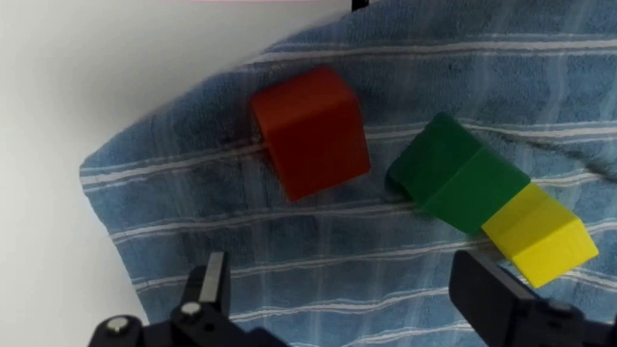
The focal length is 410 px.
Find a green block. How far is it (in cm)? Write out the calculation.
Location: (460, 171)
Endpoints: (410, 143), (498, 210)
Span in pixels = √((498 - 410)² + (210 - 143)²) = 111 px
Actual span ≈ 6.9 cm
Distance from the camera = focal length × actual span / span in pixels = 410 × 6.9 / 111 = 25.5 cm
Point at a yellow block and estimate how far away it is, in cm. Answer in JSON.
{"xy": [540, 234], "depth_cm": 28.7}
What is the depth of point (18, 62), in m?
0.223
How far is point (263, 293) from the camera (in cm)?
35.2
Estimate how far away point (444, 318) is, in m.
0.408
